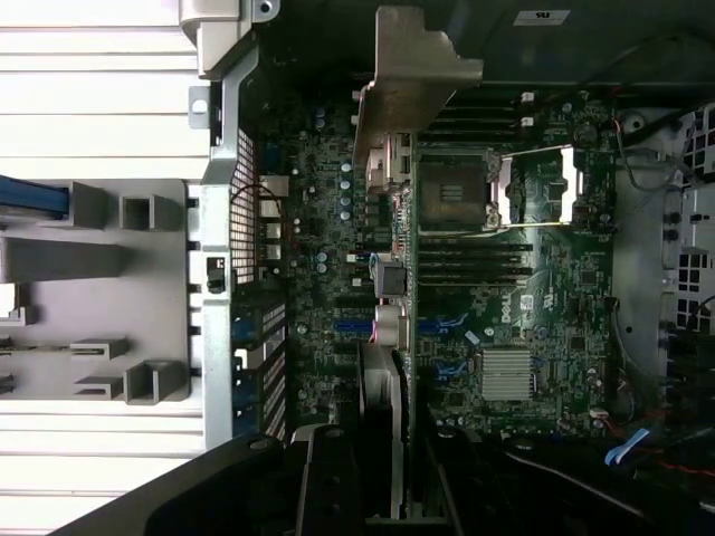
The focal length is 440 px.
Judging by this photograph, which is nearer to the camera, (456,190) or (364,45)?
(364,45)

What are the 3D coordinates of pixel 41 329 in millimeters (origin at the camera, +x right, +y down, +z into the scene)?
(-298, 54, 413)

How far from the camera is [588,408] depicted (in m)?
0.391

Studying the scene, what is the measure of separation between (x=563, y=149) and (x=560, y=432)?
0.809 ft

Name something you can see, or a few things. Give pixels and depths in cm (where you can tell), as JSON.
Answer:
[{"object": "motherboard", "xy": [537, 292], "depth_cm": 38.7}, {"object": "gpu", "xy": [403, 292]}]

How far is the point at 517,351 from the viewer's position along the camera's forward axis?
38.4 centimetres

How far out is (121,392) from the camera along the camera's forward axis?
40.4 cm

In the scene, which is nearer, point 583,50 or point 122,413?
point 583,50

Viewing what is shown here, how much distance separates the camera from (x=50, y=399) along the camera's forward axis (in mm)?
413

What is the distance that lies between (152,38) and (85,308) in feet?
0.855

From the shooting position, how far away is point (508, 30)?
0.952 feet

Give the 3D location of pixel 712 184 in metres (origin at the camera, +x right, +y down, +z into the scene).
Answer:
(0.246, -0.061, 0.301)

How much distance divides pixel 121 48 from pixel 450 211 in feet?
1.118

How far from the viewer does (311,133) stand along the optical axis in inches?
15.19

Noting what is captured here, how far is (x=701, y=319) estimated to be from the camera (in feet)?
1.199

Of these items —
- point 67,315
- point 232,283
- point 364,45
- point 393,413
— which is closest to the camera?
point 393,413

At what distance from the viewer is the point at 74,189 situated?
0.368 meters

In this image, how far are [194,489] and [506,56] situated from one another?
34.9cm
